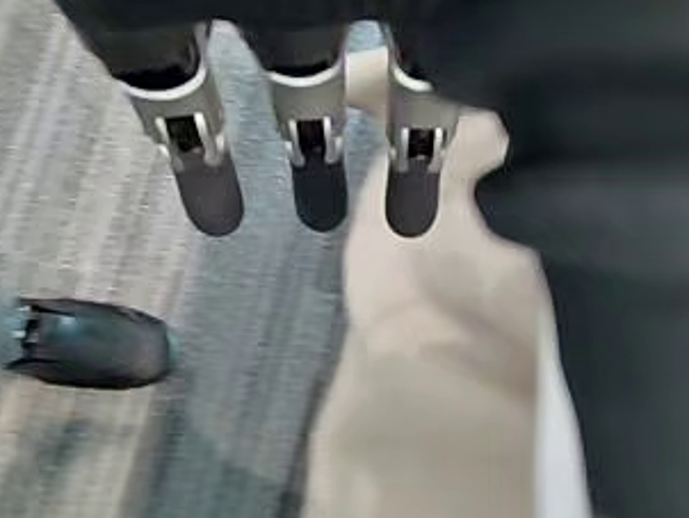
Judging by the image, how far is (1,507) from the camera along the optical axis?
50.4cm

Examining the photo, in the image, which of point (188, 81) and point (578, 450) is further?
point (188, 81)

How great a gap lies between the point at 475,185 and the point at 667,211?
0.064 feet

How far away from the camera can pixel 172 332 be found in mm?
535

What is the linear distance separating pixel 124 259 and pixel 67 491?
179 millimetres

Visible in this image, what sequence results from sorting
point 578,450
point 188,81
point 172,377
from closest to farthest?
point 578,450 < point 188,81 < point 172,377

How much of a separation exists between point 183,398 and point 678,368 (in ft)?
1.659

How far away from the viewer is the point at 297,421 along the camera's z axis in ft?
1.788

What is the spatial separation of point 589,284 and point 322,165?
109 millimetres

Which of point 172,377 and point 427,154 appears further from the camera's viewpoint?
point 172,377

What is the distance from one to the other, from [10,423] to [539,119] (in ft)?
1.758

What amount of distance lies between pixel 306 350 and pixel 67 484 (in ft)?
0.671

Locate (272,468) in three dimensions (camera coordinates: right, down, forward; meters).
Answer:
(-0.057, 0.165, 0.539)

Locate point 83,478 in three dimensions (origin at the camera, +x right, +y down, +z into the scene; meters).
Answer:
(-0.196, 0.165, 0.516)

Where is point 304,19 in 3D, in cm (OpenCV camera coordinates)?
(-0.5, -2.9, 8.3)

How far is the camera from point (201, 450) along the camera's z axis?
0.532 metres

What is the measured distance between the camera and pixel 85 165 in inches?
20.96

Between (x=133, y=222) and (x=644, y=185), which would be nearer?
(x=644, y=185)

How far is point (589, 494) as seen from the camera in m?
0.077

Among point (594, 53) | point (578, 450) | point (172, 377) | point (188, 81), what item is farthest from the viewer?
point (172, 377)

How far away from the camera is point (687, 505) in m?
0.067

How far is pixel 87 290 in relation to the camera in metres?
0.526

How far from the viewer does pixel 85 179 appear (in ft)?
1.745
